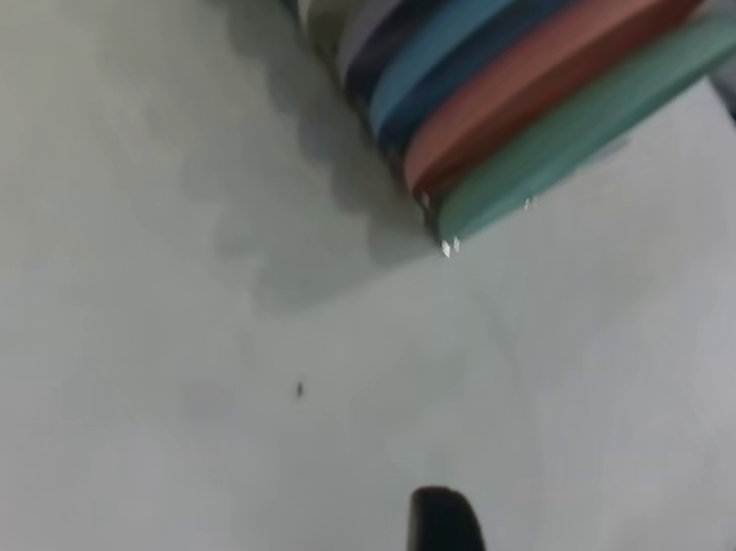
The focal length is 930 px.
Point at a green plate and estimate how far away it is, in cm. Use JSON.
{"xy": [593, 117], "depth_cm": 45.6}
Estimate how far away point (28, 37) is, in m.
0.499
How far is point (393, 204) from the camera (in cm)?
59.4
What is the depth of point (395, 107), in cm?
47.2
